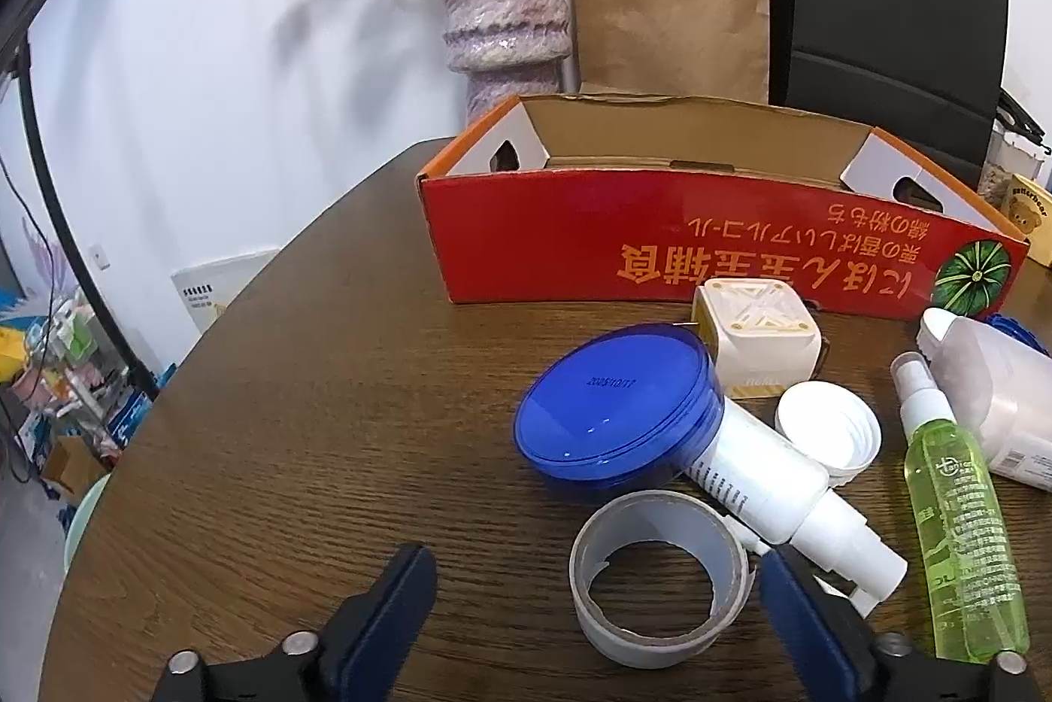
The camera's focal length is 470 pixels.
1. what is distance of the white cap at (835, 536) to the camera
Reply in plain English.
11.4 centimetres.
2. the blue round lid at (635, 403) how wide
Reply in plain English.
Maybe 6.5 centimetres.
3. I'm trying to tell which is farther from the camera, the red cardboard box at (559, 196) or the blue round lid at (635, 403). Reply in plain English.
The red cardboard box is more distant.
